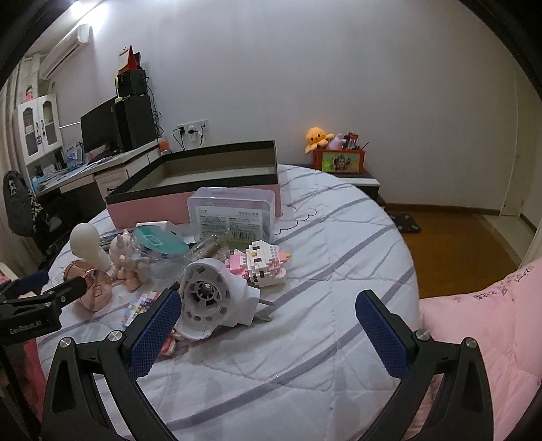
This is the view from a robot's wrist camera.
the point at [150, 94] distance from the point at [292, 204] (centimeters) ... 153.4
the point at [141, 274] to the point at [244, 108] dist (centimeters) ... 132.8
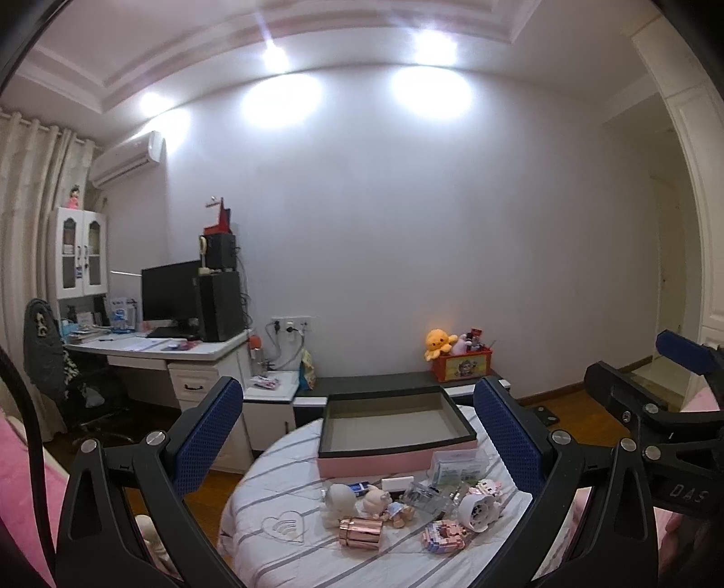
the point at [334, 387] distance from the point at [458, 86] (centimeters) ... 217.9
the point at [310, 445] to the point at [526, 195] dist (centimeters) ... 188.7
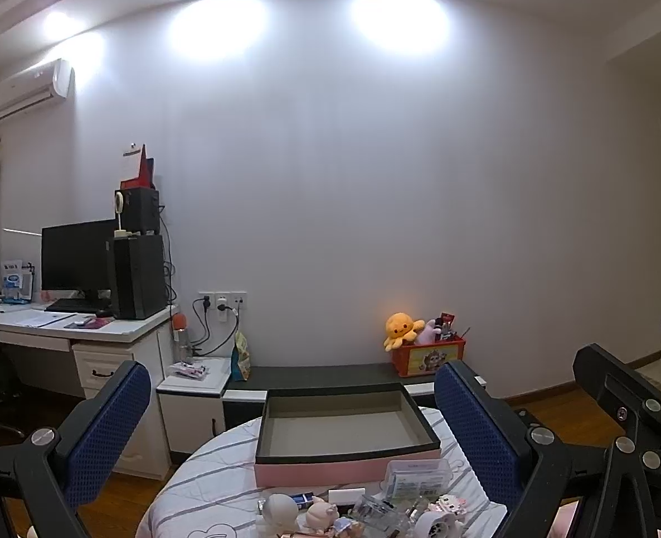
the point at [125, 22] distance from the point at [223, 117] (centimeters) ... 104.7
the point at [511, 166] to the point at [164, 162] dist (centimeters) ... 184.0
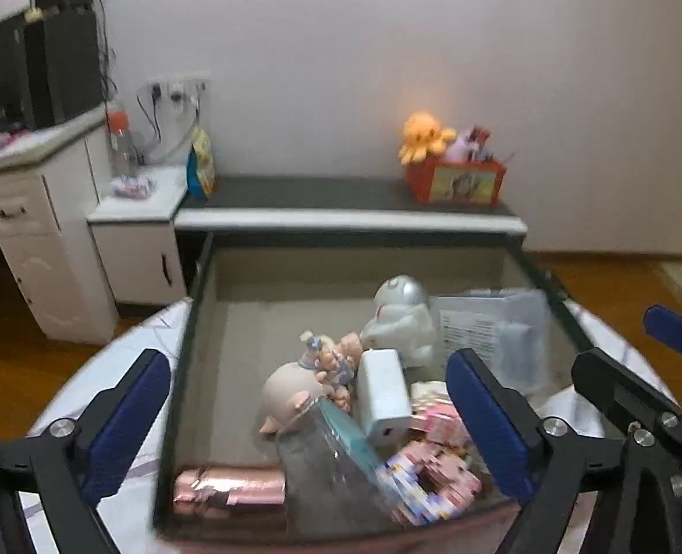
the point at [127, 251] distance from the point at [197, 71] (centimeters) ... 63.6
the point at [181, 447] to the point at [183, 336] dist (centimeters) ... 6.4
